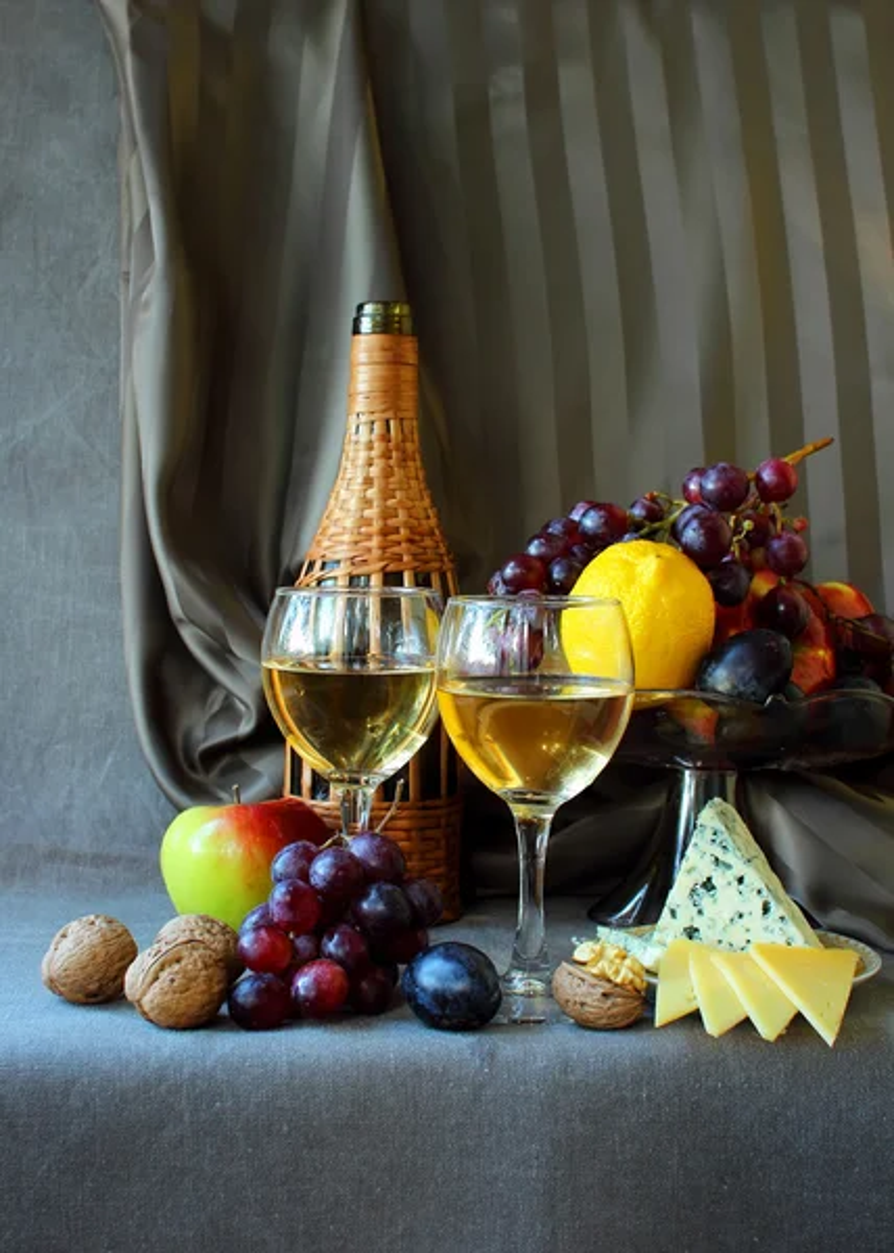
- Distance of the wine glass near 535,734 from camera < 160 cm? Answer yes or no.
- yes
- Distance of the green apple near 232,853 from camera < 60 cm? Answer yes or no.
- no
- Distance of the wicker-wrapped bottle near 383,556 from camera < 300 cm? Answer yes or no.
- yes
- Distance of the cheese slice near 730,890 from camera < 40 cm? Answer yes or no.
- no
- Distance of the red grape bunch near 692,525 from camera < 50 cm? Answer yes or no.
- no
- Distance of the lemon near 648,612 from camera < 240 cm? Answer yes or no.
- yes
